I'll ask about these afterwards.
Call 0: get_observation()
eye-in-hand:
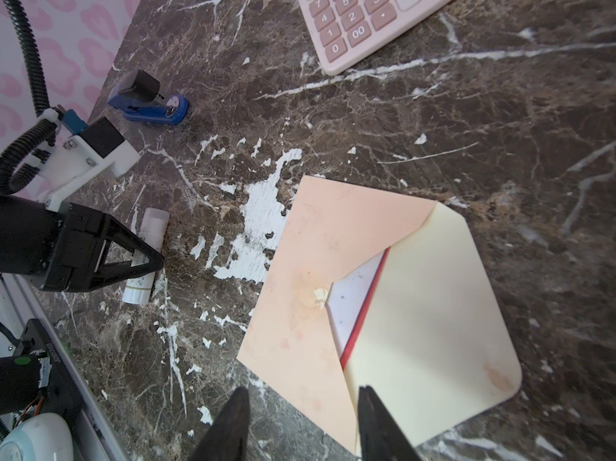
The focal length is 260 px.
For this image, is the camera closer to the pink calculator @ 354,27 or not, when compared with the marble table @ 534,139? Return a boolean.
false
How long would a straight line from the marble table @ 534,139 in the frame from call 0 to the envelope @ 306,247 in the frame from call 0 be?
About 0.164 metres, straight-line.
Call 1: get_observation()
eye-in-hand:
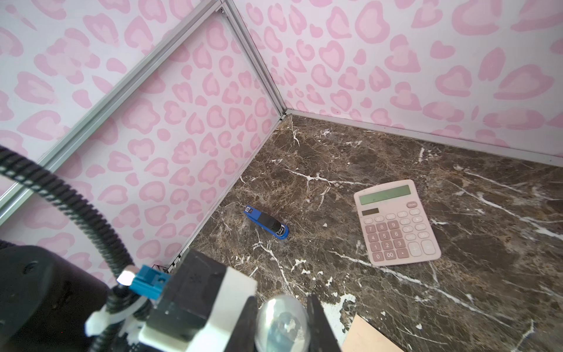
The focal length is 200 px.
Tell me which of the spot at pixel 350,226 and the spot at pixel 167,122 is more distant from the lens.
The spot at pixel 167,122 is farther.
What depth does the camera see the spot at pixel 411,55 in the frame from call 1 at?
0.391 metres, roughly.
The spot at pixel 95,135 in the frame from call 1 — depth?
I'd say 0.488 metres.
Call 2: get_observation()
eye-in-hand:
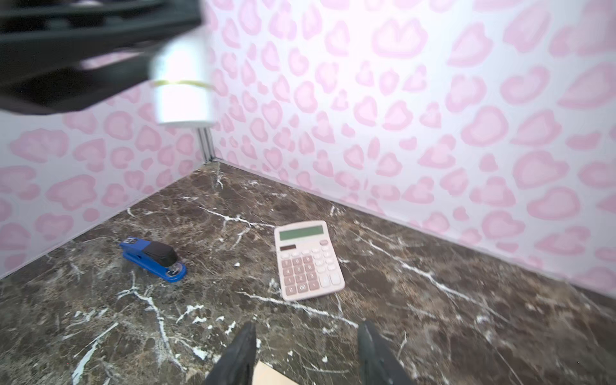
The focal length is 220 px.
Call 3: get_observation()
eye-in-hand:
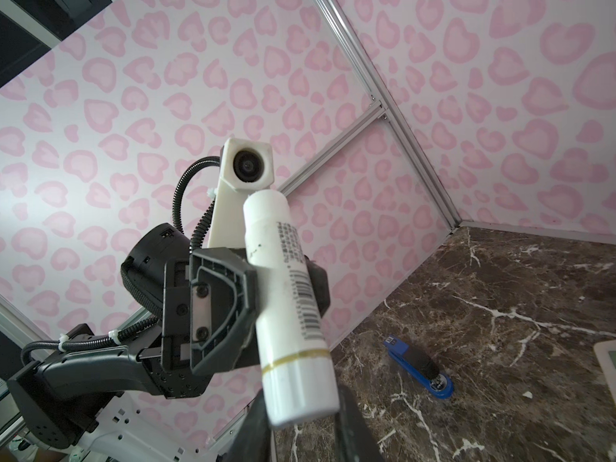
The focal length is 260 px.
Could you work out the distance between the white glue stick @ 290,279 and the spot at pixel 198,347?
Just about 0.065 metres.
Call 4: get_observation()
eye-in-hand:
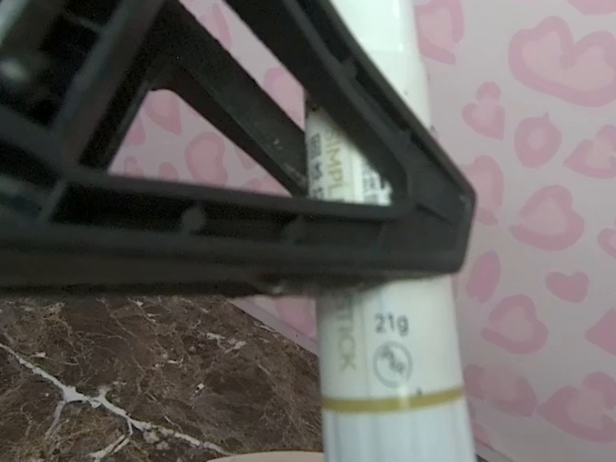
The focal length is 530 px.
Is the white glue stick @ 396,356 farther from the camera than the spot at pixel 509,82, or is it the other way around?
The spot at pixel 509,82 is further.
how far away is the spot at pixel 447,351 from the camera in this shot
The camera is 0.090 metres from the spot at pixel 447,351.
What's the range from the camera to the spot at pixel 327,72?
The depth is 0.080 metres.
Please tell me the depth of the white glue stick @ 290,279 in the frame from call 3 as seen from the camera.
0.100 metres, roughly.
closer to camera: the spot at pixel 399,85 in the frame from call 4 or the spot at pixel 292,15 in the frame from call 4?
The spot at pixel 292,15 in the frame from call 4, it seems.
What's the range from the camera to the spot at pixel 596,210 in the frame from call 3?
Around 0.472 metres.
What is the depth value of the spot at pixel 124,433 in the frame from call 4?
That's 0.502 metres.
